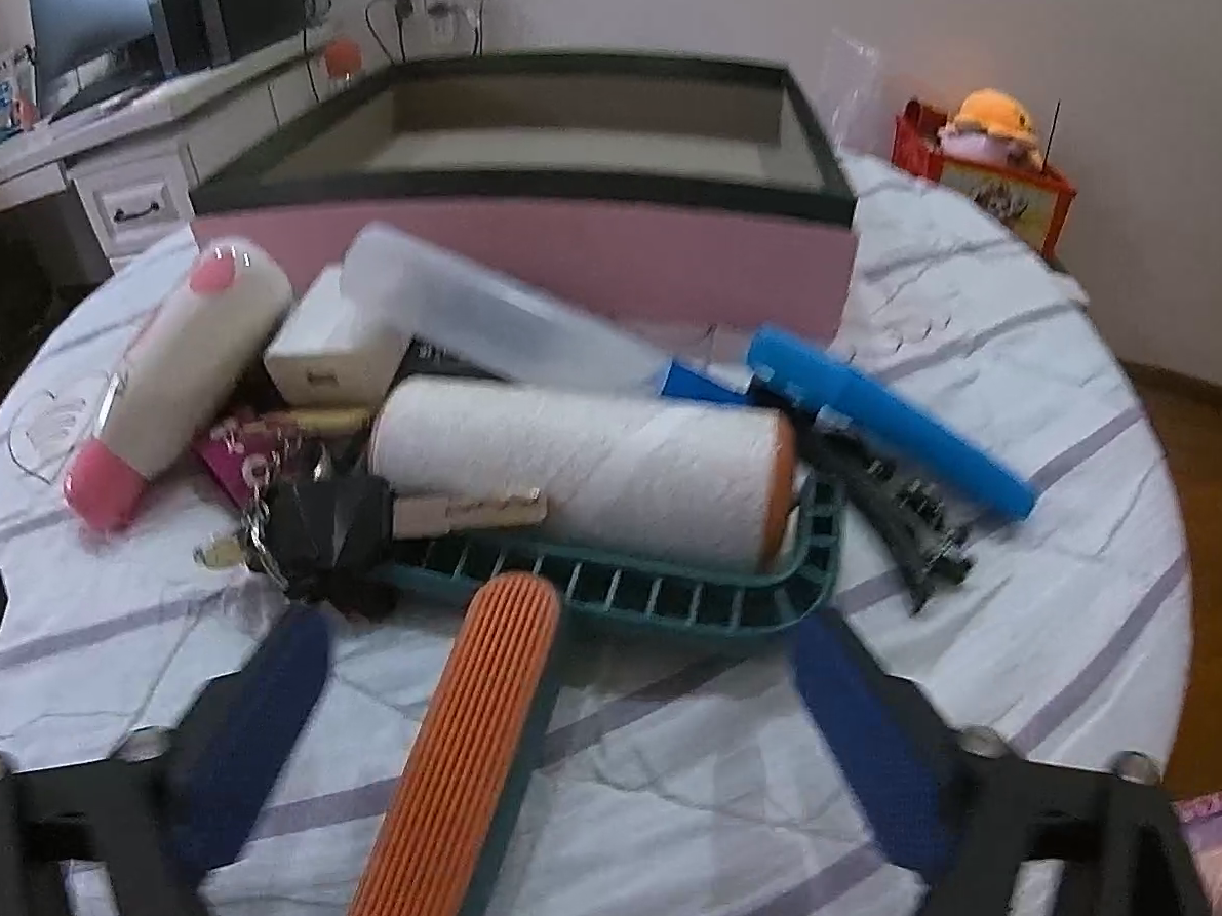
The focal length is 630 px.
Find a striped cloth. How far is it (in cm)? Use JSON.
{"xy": [698, 906], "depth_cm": 9.6}
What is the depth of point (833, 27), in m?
0.87
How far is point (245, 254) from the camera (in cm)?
18.6
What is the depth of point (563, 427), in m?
0.15
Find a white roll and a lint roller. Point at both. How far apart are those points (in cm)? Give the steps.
White roll: pixel (692, 484), depth ≈ 13.3 cm
Lint roller: pixel (435, 860), depth ≈ 8.9 cm
Difference across the image ≈ 7.9 cm
Depth difference = 13.3 - 8.9 = 4.4 cm
Straight-line distance = sqrt(difference across the image^2 + depth difference^2) = sqrt(7.9^2 + 4.4^2) = 9.0 cm
